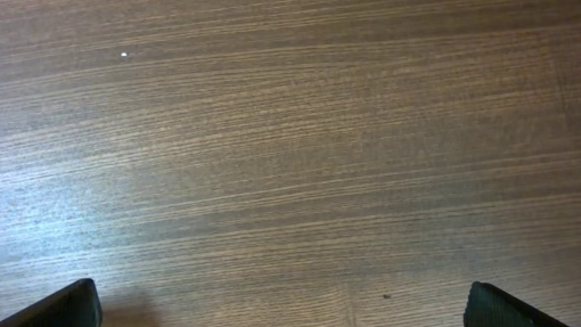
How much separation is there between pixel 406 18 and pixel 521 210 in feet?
0.52

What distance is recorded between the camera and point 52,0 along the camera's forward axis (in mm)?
274

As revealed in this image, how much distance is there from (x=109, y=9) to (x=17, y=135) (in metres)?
0.11

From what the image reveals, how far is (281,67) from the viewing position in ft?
0.87

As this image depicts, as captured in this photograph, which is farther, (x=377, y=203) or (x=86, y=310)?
(x=377, y=203)

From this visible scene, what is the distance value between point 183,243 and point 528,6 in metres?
0.30

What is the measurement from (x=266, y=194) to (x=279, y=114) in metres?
0.06

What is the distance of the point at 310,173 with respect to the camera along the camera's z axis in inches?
10.23

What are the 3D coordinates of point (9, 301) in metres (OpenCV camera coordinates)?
(-0.198, 0.097, 0.255)

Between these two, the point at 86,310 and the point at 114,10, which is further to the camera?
the point at 114,10

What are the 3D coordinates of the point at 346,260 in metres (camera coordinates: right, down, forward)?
(0.039, 0.066, 0.254)

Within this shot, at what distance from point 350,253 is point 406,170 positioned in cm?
7.0

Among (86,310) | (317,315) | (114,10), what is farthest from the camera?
(114,10)

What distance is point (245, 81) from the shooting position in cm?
26.6

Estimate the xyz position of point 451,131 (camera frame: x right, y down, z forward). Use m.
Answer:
(0.113, -0.023, 0.261)

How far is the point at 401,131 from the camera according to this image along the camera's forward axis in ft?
0.86

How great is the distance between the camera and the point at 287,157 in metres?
0.26

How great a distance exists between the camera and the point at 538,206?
0.838ft

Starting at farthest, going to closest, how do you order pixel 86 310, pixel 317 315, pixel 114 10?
1. pixel 114 10
2. pixel 317 315
3. pixel 86 310

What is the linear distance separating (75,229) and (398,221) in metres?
0.23

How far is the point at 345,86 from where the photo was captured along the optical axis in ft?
0.87

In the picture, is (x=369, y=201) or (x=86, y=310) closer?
(x=86, y=310)

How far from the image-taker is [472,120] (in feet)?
0.86
